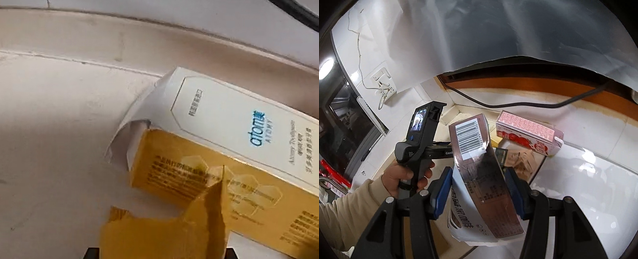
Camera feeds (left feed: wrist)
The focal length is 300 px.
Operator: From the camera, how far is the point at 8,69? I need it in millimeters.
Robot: The depth is 197 mm.
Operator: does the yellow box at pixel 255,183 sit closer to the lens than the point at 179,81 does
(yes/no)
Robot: Yes.
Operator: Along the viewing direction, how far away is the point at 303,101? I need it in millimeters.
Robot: Approximately 176 mm.
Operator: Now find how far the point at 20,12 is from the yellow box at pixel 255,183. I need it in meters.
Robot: roughly 0.18 m
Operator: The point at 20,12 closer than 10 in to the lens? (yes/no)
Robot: Yes.
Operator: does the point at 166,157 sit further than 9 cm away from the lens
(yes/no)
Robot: Yes.
